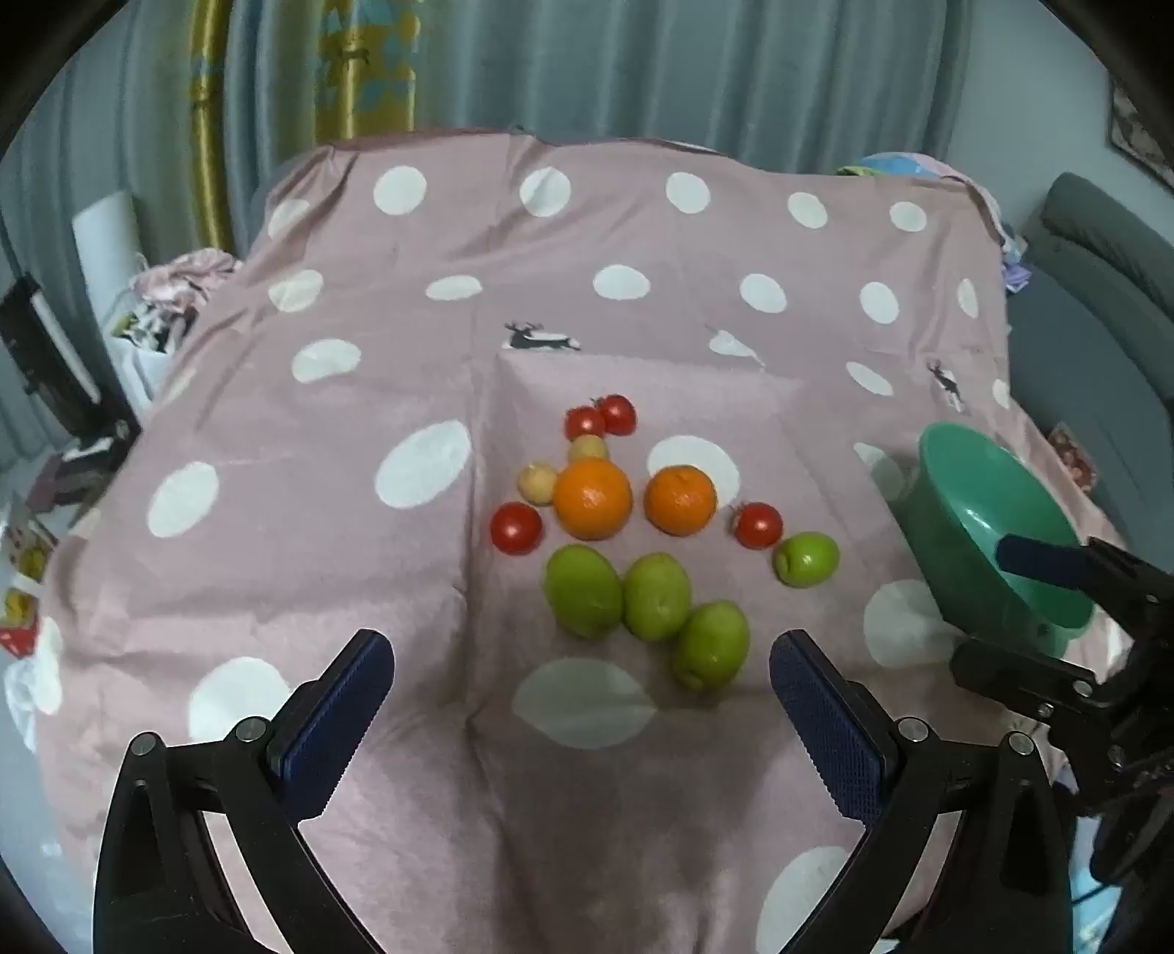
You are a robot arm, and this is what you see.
Q1. Is the width of the green lime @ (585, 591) shorter than 2.2 centimetres?
(A) No
(B) Yes
A1. (A)

Q2. In the wrist camera's frame, what's the left/right, up/down and forward/back translation from the green lime @ (585, 591) to the pink spotted cloth @ (430, 296)?
(A) right: 17.5 centimetres, down: 27.6 centimetres, forward: 24.8 centimetres
(B) left: 17.5 centimetres, down: 27.6 centimetres, forward: 24.8 centimetres
(C) right: 17.5 centimetres, up: 27.6 centimetres, forward: 24.8 centimetres
(D) left: 17.5 centimetres, up: 27.6 centimetres, forward: 24.8 centimetres
A2. (D)

